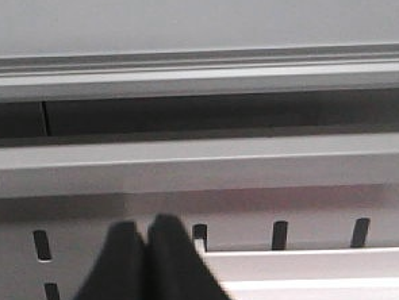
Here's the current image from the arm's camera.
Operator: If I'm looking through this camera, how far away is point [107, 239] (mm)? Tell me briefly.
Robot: In camera coordinates, point [107, 239] has a depth of 106mm.
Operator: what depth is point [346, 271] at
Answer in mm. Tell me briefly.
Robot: In camera coordinates, point [346, 271] has a depth of 354mm.
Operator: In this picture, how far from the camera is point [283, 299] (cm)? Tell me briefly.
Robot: The depth of point [283, 299] is 34.5cm.
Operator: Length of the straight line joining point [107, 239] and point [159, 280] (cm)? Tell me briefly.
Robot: Point [107, 239] and point [159, 280] are 1.7cm apart.
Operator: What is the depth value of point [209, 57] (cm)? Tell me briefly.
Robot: Along the camera's viewing axis, point [209, 57] is 26.0cm out.
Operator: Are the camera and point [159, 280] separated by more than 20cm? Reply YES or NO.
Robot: NO.
